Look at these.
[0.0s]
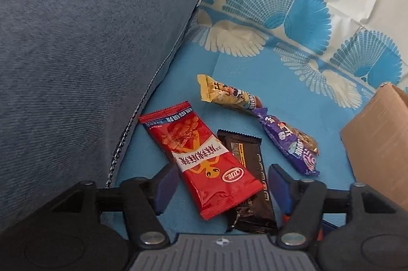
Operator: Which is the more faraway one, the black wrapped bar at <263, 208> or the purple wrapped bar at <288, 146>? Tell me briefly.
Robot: The purple wrapped bar is the more distant one.
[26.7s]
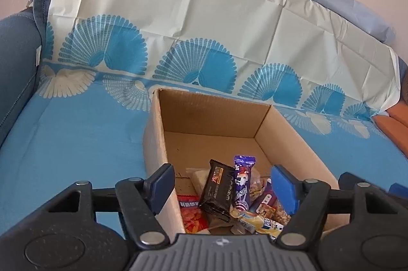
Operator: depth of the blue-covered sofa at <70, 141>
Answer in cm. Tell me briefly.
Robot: It's 41.0 centimetres away.
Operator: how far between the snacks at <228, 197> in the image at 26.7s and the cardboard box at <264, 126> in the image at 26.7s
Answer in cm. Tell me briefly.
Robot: That's roughly 26.0 centimetres.
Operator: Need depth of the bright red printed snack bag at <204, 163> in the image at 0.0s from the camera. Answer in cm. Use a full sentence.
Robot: The bright red printed snack bag at <204, 163> in the image at 0.0s sits about 22.6 centimetres away.
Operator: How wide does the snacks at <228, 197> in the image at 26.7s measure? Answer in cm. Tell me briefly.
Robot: Around 5.1 centimetres, I'd say.
